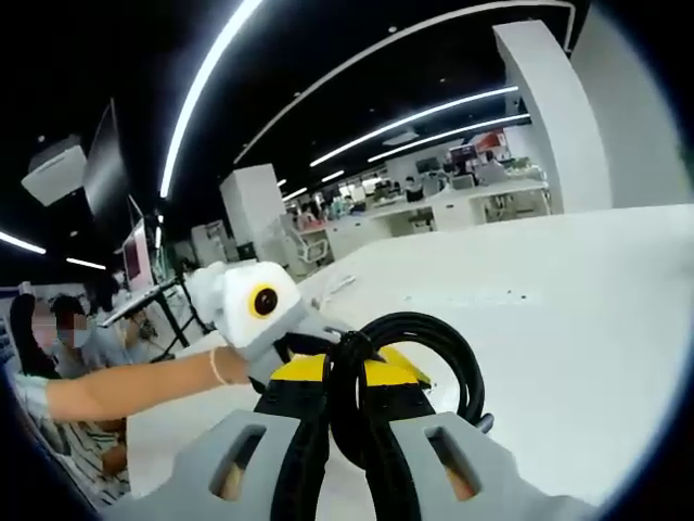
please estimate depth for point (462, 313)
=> approximately 32.6 centimeters
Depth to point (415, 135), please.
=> approximately 434.4 centimeters
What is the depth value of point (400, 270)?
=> approximately 61.2 centimeters
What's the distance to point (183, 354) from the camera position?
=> approximately 48.0 centimeters
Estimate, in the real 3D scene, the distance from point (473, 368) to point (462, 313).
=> approximately 24.5 centimeters
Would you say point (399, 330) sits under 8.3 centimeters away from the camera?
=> no
